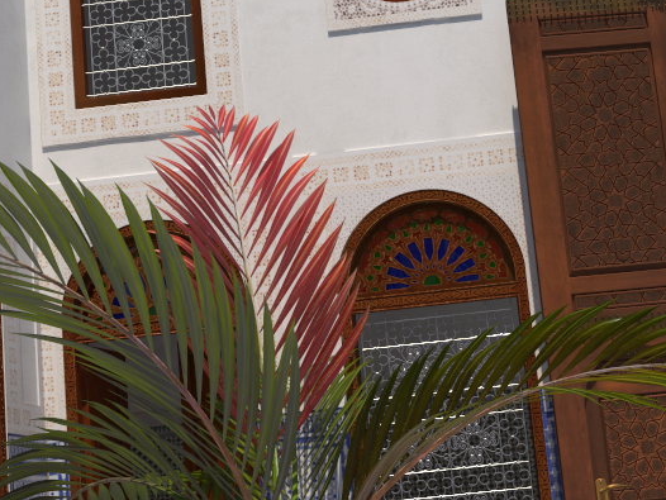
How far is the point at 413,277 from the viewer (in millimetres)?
3803

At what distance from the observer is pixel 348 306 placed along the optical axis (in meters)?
2.88

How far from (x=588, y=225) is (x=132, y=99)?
5.48 feet

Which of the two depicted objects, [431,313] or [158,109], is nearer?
[158,109]

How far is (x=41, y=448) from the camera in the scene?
3.17 meters

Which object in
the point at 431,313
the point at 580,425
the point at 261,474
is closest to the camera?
the point at 261,474

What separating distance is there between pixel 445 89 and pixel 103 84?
3.24m

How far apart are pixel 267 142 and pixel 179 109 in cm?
86

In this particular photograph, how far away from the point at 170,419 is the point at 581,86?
1877mm

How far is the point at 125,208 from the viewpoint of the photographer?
245cm

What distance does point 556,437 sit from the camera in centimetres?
352

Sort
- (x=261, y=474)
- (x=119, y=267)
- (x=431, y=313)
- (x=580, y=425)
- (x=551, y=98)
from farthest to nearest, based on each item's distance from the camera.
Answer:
(x=431, y=313) → (x=551, y=98) → (x=580, y=425) → (x=261, y=474) → (x=119, y=267)

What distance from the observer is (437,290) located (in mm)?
3762

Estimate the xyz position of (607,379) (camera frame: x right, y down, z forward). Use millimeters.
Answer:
(684, 322, 2707)

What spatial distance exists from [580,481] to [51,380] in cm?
182

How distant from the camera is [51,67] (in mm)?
4134

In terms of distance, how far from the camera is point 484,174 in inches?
151

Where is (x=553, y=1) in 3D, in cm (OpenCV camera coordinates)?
(76, -85, 382)

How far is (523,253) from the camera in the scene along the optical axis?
3.75m

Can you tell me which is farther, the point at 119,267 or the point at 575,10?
the point at 575,10

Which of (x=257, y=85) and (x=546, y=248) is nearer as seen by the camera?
(x=546, y=248)

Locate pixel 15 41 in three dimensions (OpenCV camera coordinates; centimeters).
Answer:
(-110, -72, 407)

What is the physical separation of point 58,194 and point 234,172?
24.7 inches
